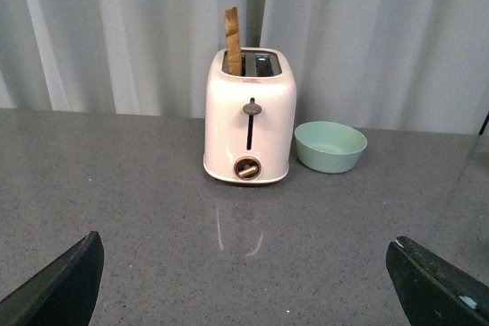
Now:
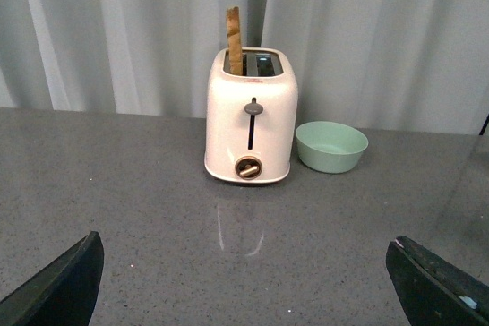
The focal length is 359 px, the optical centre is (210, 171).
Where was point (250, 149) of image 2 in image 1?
[249, 149]
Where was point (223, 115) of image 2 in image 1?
[222, 116]
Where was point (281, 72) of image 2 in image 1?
[280, 72]
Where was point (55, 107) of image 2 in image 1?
[54, 108]
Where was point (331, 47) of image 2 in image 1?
[330, 46]
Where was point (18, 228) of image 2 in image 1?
[17, 229]
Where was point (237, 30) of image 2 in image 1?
[236, 31]
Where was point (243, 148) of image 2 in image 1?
[241, 148]
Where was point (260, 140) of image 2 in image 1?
[258, 140]
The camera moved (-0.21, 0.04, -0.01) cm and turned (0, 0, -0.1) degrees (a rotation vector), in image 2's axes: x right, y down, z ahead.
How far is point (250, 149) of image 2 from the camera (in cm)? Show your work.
In image 1: (249, 149)
Lens distortion: small
With the camera's turn undone = (249, 149) rotated by (0, 0, 0.1) degrees = (249, 149)
Parallax in x = 249 - 250 = -1 px, too small to triangulate
Estimated depth ≈ 50.7 cm
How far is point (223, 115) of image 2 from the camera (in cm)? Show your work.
In image 1: (222, 116)
Lens distortion: small
With the camera's turn undone = (222, 116) rotated by (0, 0, 0.1) degrees = (222, 116)
Parallax in x = 222 - 223 = -1 px, too small to triangulate
Estimated depth ≈ 49.4 cm
